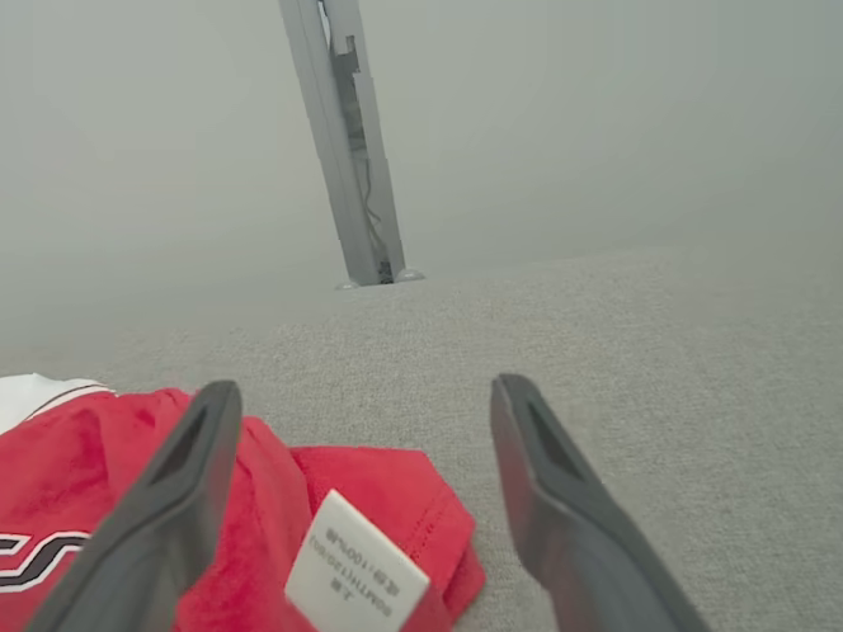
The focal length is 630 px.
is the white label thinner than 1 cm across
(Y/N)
N

